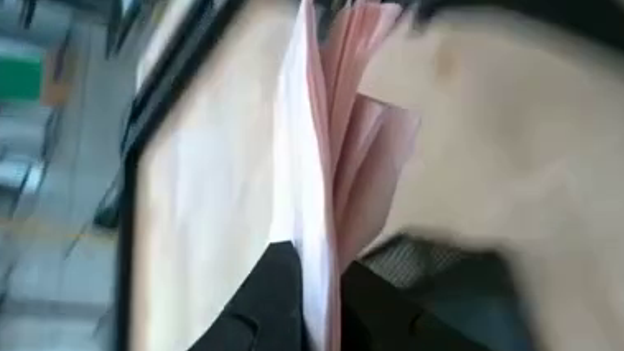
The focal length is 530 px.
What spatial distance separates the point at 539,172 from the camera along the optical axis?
205 mm

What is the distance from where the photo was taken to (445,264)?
0.233 meters

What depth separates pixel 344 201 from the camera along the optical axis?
0.097 m

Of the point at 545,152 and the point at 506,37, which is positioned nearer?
the point at 545,152

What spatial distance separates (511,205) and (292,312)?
159mm

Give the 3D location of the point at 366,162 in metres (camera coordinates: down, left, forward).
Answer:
(-0.002, -0.010, 0.101)

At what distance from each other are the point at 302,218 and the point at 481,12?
107 mm

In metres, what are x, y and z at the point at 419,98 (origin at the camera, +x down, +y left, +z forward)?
(-0.037, -0.051, 0.264)

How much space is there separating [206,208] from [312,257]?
377mm

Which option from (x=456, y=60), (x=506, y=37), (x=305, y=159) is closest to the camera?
(x=305, y=159)

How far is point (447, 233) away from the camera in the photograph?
0.236 metres

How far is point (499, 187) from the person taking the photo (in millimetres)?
218

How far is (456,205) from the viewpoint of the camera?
234 millimetres

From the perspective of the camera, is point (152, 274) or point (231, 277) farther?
point (152, 274)

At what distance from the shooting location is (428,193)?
0.247 metres

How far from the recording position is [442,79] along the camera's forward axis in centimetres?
25.3

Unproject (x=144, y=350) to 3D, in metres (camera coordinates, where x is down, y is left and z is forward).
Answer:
(0.174, 0.167, 0.517)

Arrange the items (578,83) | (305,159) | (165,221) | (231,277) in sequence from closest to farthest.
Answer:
(305,159) → (578,83) → (231,277) → (165,221)

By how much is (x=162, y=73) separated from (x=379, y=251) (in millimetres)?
410

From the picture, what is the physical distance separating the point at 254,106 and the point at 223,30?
0.395 feet

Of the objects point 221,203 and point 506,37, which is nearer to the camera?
point 506,37

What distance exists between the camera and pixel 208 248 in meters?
0.436
